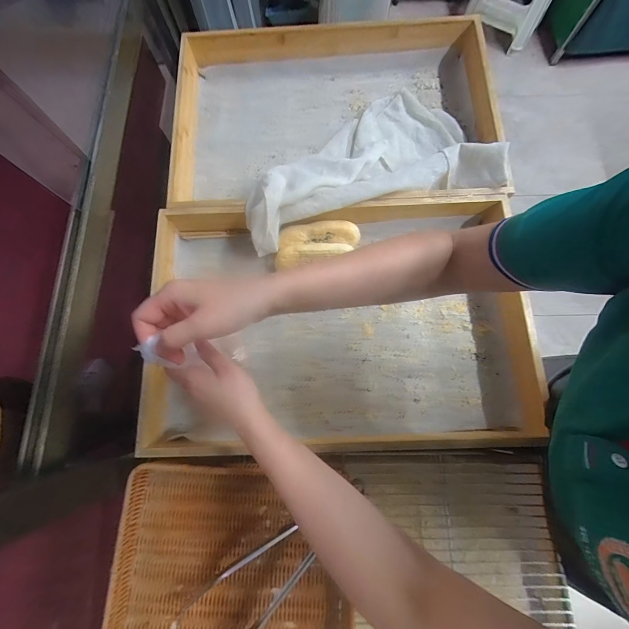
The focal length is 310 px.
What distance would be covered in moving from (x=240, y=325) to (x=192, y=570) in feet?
1.291

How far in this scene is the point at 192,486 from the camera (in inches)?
18.14

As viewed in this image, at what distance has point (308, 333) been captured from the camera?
56.3 cm

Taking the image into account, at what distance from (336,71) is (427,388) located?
710mm

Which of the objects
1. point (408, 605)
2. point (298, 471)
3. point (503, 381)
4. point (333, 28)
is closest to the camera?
point (408, 605)

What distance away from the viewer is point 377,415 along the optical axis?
0.524m

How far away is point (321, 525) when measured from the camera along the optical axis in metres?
0.280

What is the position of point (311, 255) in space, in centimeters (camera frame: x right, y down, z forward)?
(-0.5, -10.3, 54.6)

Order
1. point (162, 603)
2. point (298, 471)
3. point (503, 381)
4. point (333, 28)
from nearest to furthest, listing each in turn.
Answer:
point (298, 471), point (162, 603), point (503, 381), point (333, 28)

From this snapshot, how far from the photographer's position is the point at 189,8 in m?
0.787

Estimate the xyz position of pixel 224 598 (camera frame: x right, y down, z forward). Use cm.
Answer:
(-12.3, 38.8, 42.4)

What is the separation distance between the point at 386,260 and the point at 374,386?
28.4 centimetres

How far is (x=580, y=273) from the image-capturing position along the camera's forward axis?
25.9 cm

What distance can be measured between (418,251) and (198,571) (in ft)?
1.684

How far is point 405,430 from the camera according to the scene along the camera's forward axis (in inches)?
20.44

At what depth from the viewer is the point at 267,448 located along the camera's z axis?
0.320 meters

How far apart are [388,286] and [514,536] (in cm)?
42.4

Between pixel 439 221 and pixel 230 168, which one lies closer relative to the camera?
pixel 439 221

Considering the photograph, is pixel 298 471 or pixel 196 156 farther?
pixel 196 156

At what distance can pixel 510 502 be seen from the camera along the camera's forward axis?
458 millimetres

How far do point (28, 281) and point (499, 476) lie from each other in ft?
8.903

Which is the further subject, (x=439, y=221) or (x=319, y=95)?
(x=319, y=95)

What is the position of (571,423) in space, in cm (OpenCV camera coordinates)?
(21.9, 9.3, 26.5)
